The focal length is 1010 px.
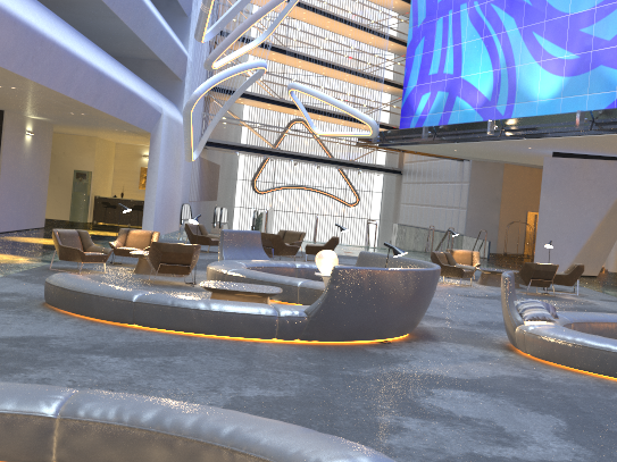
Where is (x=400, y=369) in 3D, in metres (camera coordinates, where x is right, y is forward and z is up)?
(1.00, 11.04, -1.50)

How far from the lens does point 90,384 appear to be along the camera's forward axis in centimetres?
865

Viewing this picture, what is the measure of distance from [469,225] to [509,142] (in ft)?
46.2

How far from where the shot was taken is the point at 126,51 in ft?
125

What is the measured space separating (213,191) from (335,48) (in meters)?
10.2

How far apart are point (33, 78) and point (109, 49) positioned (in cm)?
2025

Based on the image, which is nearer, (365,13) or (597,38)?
(597,38)

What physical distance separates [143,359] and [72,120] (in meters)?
21.3

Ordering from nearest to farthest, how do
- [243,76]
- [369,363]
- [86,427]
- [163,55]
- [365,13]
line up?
[86,427] → [369,363] → [163,55] → [243,76] → [365,13]

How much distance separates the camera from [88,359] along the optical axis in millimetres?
9830

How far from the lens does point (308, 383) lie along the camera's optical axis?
9.70 m

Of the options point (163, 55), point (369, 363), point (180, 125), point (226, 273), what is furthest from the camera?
point (180, 125)

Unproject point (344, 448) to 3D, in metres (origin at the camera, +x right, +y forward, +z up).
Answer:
(0.20, 5.51, -1.18)

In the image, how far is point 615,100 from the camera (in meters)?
28.2

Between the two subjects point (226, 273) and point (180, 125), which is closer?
point (226, 273)

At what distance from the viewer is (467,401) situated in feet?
31.4

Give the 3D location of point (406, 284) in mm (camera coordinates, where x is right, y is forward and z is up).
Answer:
(1236, 12845, -674)

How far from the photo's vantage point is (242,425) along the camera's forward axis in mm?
5861

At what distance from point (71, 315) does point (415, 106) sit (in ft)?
98.7

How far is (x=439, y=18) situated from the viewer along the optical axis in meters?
39.7

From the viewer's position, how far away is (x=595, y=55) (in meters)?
29.2

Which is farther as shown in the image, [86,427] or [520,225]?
[520,225]

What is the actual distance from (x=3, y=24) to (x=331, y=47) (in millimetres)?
39477
